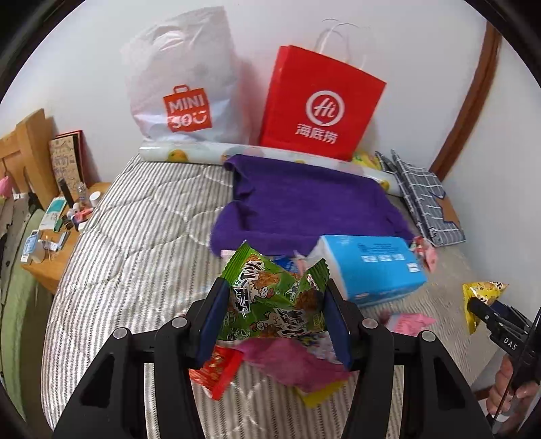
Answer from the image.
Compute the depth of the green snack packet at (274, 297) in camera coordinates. Its depth is about 9.9 centimeters.
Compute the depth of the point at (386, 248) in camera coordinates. Its depth is about 25.1 centimeters.
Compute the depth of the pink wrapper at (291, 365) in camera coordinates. Its depth is about 14.0 centimeters.
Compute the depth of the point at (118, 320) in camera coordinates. Its depth is about 15.8 centimeters.
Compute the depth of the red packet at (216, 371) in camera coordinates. Its depth is about 14.7 centimeters.
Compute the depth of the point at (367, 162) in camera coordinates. Its depth is about 52.0 centimeters.
